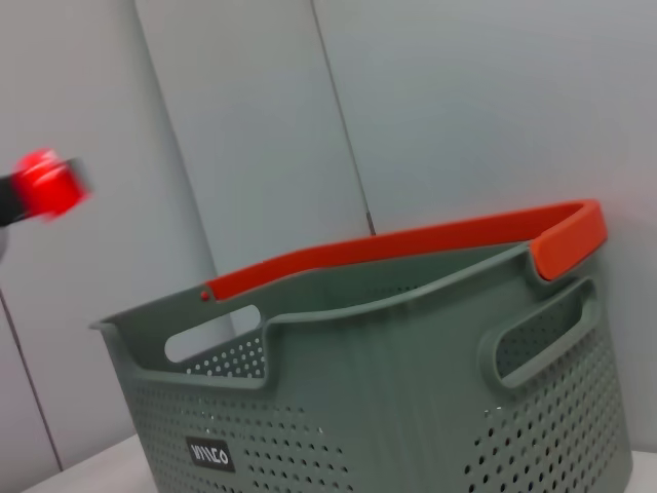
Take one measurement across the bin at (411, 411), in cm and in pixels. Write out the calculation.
True size ≈ 36.0 cm
Edge pixels: (127, 403), (611, 345)
Size in pixels = √((611 − 127)² + (403 − 345)²) = 487 px
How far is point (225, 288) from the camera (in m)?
0.62
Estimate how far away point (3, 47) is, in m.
0.79
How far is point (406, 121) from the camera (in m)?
0.54
